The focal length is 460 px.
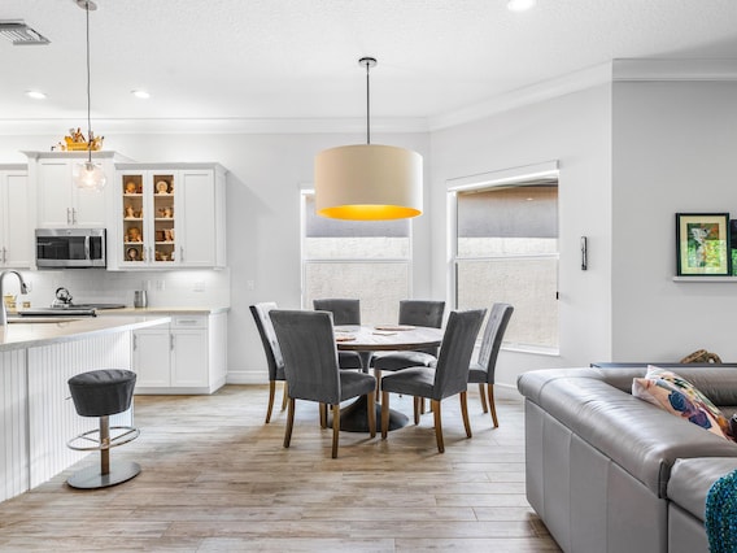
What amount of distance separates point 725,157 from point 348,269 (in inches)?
141

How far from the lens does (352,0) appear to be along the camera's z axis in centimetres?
291

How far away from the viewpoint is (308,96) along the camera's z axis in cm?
449

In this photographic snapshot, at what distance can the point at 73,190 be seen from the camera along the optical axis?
479 cm

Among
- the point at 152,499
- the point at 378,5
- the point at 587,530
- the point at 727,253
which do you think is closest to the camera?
the point at 587,530

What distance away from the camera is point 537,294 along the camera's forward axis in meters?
4.55

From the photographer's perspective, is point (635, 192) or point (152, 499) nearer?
point (152, 499)

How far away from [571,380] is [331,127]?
3947mm

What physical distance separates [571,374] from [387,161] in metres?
1.70

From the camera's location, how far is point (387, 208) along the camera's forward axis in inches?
141

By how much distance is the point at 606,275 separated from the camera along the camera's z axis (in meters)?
3.91

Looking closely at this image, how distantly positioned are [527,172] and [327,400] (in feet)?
9.43

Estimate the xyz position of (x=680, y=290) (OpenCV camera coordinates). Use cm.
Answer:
(259, 11, 387)

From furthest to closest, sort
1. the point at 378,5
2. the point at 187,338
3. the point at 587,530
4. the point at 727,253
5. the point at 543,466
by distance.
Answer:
the point at 187,338, the point at 727,253, the point at 378,5, the point at 543,466, the point at 587,530

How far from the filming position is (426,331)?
12.2 ft

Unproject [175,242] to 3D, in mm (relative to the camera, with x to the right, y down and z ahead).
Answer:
(-2044, -365, 4883)

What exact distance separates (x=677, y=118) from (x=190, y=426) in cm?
472

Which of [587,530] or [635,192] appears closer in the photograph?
[587,530]

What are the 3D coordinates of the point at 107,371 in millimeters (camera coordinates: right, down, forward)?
(-1553, 566, 2730)

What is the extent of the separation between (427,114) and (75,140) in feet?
12.1

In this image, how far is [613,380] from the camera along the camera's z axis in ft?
7.35

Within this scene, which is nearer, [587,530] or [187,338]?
[587,530]

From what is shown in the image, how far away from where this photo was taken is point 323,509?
2377 mm
